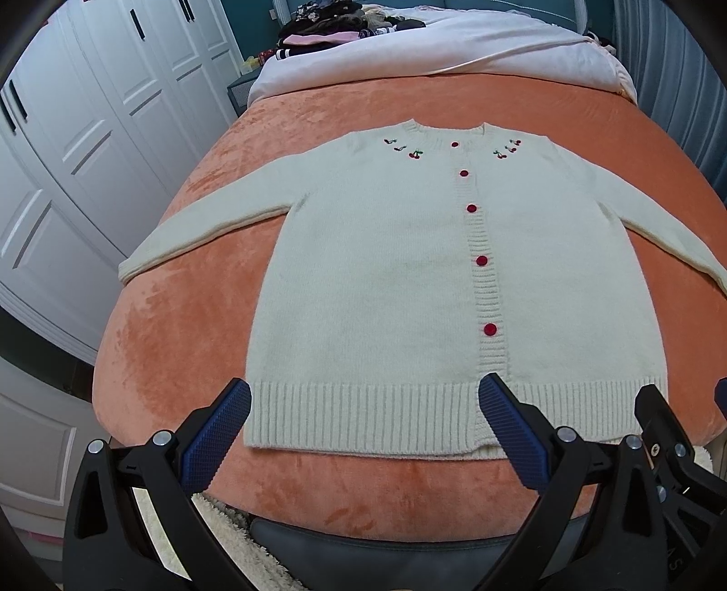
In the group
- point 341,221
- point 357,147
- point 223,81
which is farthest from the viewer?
point 223,81

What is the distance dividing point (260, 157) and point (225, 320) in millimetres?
368

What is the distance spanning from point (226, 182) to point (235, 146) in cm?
17.2

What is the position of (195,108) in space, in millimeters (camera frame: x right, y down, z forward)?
(-888, -982, 1021)

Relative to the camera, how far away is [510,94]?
1.759 ft

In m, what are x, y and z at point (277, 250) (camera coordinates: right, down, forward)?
(-0.106, -0.055, 0.331)

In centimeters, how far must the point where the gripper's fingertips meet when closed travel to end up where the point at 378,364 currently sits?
11.2

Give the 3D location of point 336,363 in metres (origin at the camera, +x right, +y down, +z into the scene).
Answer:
(-0.025, 0.061, 0.246)

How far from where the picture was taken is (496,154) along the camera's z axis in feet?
1.211

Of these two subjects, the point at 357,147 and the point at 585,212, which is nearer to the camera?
the point at 585,212

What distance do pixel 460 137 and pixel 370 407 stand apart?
44.0 centimetres

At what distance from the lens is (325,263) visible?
1.011 feet

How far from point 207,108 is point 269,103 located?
2.713ft

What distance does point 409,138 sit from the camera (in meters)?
0.423

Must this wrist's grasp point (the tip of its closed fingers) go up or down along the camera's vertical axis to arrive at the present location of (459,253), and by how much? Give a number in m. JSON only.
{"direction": "up", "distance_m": 0.079}

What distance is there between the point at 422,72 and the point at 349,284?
2.610 feet

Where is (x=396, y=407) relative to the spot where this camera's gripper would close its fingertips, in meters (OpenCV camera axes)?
(0.027, 0.058, 0.086)

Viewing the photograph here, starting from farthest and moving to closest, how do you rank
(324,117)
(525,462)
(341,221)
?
(324,117), (341,221), (525,462)

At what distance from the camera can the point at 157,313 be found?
1.076 ft

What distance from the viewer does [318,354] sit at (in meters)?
0.253

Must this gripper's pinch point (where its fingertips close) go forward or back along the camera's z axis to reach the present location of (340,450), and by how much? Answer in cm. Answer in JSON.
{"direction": "forward", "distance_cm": 7.5}

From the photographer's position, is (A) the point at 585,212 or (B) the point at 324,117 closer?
(A) the point at 585,212

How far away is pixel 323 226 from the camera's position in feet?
1.116

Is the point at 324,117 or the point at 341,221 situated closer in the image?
the point at 341,221

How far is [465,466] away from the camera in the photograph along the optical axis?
0.626 ft

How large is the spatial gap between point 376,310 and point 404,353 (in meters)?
0.051

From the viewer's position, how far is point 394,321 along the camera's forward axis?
25.8 centimetres
